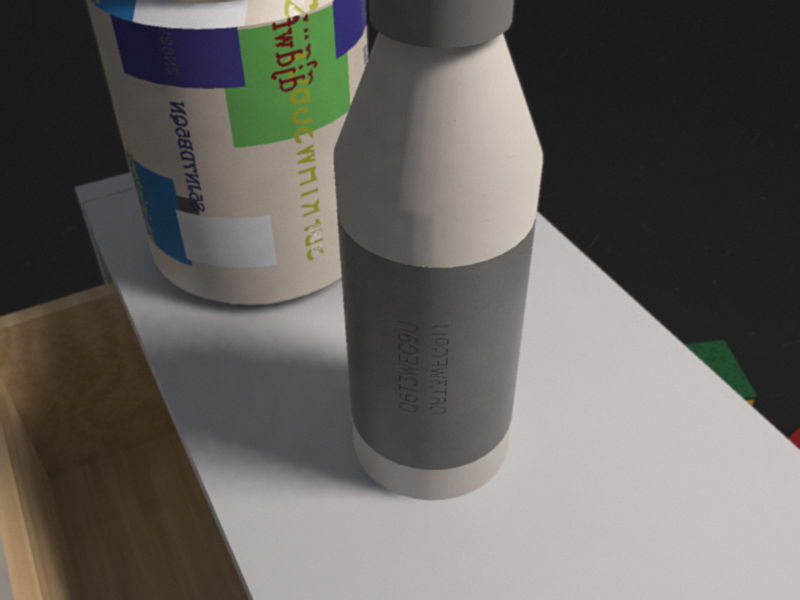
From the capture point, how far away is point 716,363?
0.657 meters

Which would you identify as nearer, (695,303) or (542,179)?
(695,303)

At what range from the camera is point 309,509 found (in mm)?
253

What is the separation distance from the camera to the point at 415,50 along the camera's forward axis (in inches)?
6.80

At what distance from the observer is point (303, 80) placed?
0.857ft

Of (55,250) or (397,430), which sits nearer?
(397,430)

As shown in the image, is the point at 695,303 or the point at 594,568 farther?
the point at 695,303

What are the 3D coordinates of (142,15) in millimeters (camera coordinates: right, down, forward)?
(-74, -82, 244)

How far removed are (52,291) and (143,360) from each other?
421 millimetres

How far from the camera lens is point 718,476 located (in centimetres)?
26.0

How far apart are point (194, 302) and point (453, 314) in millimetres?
148

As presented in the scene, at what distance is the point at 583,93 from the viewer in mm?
1055

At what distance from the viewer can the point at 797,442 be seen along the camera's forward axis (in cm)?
63.3

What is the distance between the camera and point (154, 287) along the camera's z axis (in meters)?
0.328

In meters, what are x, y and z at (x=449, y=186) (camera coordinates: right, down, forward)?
(0.011, -0.024, 0.182)

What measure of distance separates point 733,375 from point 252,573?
1.657 feet

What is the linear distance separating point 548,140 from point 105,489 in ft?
2.263
